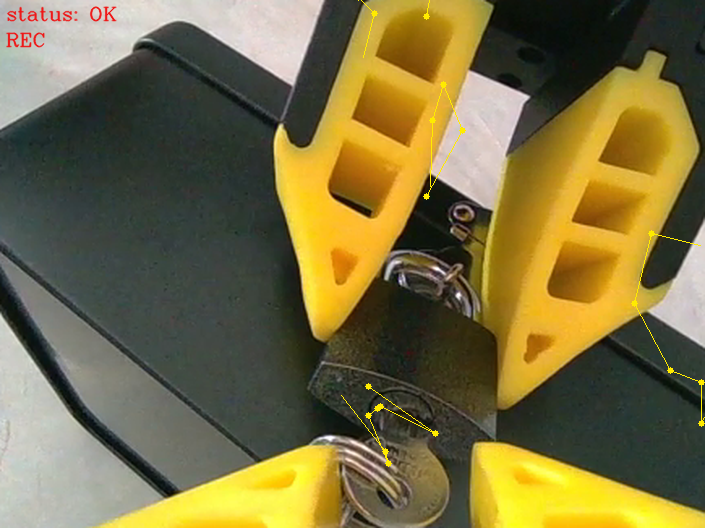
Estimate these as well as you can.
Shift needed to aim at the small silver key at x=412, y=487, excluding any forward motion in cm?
Right by 0.1 cm and down by 0.7 cm.

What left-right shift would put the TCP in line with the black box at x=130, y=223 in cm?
Left by 6.4 cm.

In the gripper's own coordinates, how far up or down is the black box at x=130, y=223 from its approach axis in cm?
Up by 1.0 cm.

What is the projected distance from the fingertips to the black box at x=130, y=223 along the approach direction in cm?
6.8 cm.

